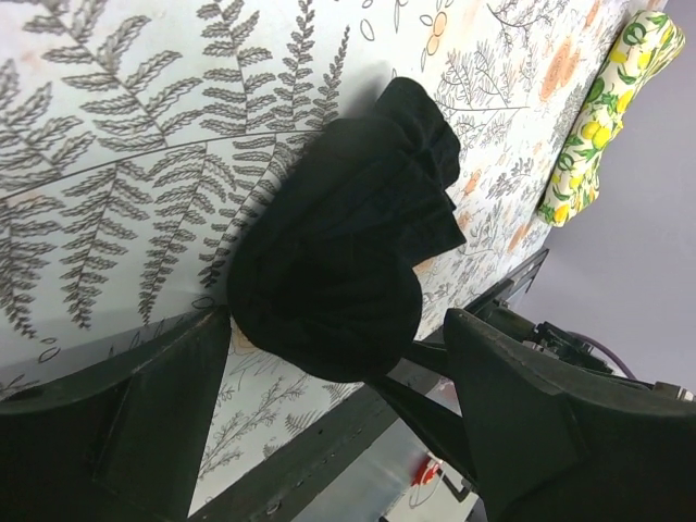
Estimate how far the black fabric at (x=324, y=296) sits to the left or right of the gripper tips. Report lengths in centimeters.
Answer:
0.4 cm to the left
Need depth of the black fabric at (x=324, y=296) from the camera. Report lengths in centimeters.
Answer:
14.4 cm
